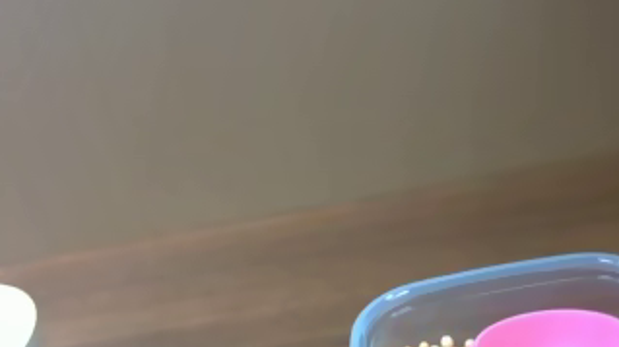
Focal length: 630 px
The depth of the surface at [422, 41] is 576 mm.
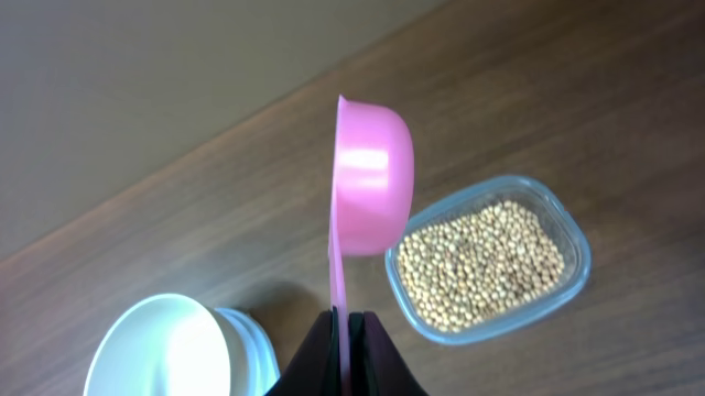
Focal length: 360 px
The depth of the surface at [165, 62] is 428 mm.
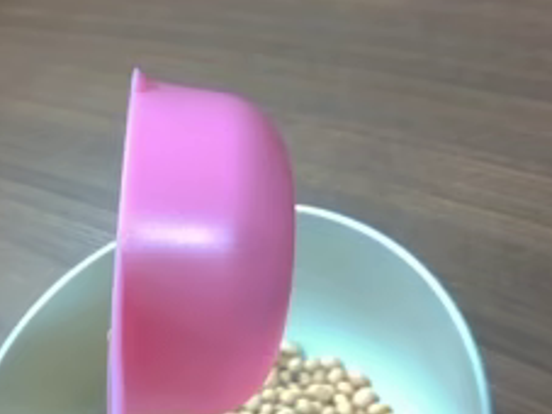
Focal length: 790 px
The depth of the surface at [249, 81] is 494 mm.
